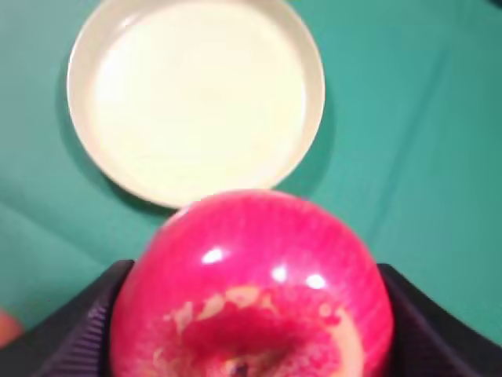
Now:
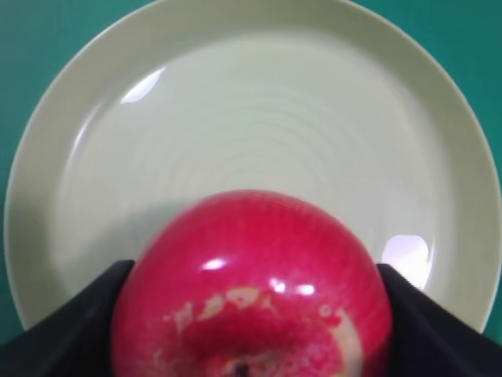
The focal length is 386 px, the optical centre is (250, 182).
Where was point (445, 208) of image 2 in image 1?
[304, 54]
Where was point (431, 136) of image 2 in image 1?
[296, 17]
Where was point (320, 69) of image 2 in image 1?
out of view
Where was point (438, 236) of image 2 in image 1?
[302, 68]
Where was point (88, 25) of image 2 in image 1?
out of view
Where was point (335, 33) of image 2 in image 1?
out of view
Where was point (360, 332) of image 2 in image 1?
moved
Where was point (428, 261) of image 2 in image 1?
[297, 81]
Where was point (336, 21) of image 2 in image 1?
out of view
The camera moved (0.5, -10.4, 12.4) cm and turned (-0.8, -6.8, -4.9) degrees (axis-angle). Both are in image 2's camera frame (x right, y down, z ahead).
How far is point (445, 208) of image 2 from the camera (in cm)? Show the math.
Same point in image 1: (304, 54)
Lens distortion: small
With the camera's turn undone = (304, 54) rotated by (0.8, 6.8, 4.9) degrees = (363, 52)
Shift in y = 52 − 208 = -156 px
Pixels from centre = 52 − 182 = -130 px
Depth = (focal length × move down − pixels from centre × move ahead) / shift = (386 × (-10.4) − (-130) × 12.4) / (-156) = (-4014.4 − (-1612)) / (-156) = -2402.4 / (-156) = 15.4 cm
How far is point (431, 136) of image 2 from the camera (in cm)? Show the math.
Same point in image 1: (296, 17)
Lens distortion: small
With the camera's turn undone = (296, 17) rotated by (0.8, 6.8, 4.9) degrees = (358, 13)
Shift in y = 13 − 136 = -123 px
Pixels from centre = 13 − 182 = -169 px
Depth = (focal length × move down − pixels from centre × move ahead) / shift = (386 × (-10.4) − (-169) × 12.4) / (-123) = (-4014.4 − (-2095.6)) / (-123) = -1918.8 / (-123) = 15.6 cm
